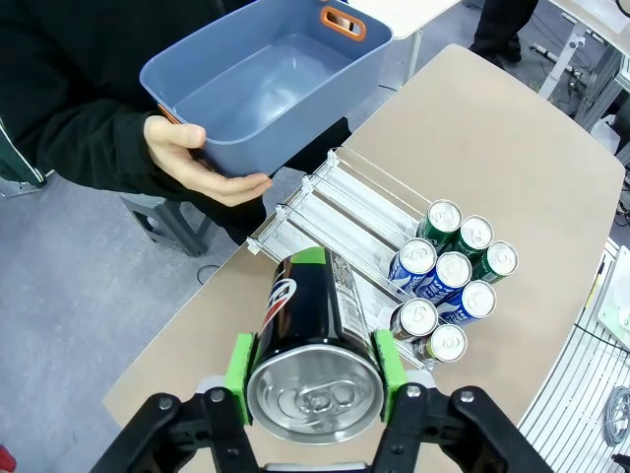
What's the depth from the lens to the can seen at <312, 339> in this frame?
113 millimeters
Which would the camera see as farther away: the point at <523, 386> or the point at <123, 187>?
the point at <523, 386>
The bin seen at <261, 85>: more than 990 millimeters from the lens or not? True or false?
false
